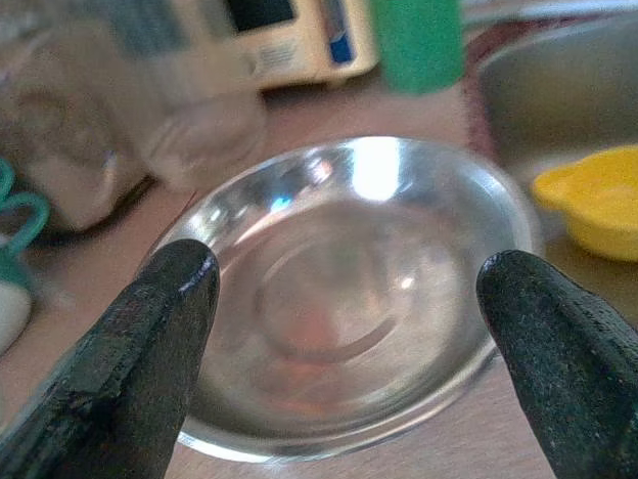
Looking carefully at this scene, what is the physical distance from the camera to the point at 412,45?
10.99 inches

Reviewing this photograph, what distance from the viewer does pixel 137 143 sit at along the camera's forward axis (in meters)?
0.274

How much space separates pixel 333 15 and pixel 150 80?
13.1 centimetres

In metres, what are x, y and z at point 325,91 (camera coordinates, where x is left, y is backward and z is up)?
(-0.006, -0.339, 0.122)

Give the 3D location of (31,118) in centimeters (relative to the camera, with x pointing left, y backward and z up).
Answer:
(15.9, -22.7, 6.7)

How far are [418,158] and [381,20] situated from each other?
138 millimetres

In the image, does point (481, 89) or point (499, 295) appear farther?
point (481, 89)

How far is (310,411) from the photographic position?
0.490ft

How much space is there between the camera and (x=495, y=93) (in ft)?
1.120

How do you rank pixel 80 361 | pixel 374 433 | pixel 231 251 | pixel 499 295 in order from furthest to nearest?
pixel 231 251, pixel 374 433, pixel 499 295, pixel 80 361

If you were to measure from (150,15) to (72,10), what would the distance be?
0.130 ft

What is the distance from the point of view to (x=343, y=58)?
30.2 cm

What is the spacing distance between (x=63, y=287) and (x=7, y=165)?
0.075 meters

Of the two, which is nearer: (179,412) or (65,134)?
(179,412)

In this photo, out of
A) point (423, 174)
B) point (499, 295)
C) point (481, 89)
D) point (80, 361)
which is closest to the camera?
point (80, 361)

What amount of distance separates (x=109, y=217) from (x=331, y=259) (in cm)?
17.9

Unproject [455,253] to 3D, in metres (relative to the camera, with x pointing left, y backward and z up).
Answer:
(-0.061, -0.183, -0.006)

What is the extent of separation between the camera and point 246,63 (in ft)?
1.042

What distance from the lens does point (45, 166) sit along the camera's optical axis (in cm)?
23.8

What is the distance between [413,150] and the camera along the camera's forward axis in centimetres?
19.6

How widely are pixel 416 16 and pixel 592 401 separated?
10.53 inches

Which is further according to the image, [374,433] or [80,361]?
[374,433]

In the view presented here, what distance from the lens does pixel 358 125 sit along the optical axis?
0.961 ft
